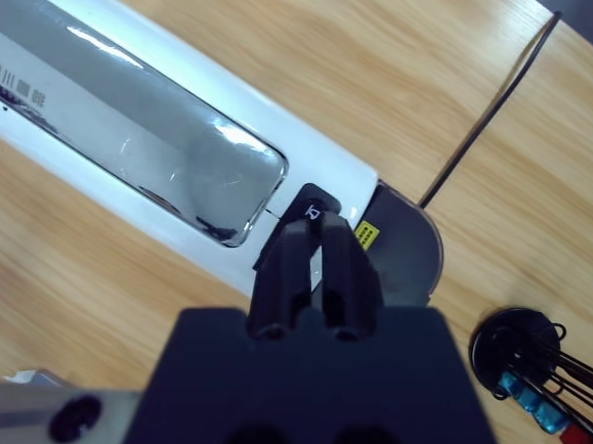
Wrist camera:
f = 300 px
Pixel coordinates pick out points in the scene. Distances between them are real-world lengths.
The spot at pixel [295, 7] and the spot at pixel [157, 310]: distance? No need to be exact. 38 cm
Quick one: depth of the spot at pixel [295, 7]? No need to be exact. 35 cm
Is it the spot at pixel [139, 225] or the spot at pixel [424, 91] that's farther from the camera? the spot at pixel [424, 91]
How far off is the spot at pixel [43, 252] from whoever took this picture? No need to be exact. 37 cm
Please report the distance between the lens and the spot at pixel [219, 190]. No need to be exact. 14 cm
What's the depth to the spot at pixel [157, 310]? No need to be exact. 36 cm
What depth would a depth sensor at the camera report for the spot at pixel [553, 116]? No need to be exact. 35 cm
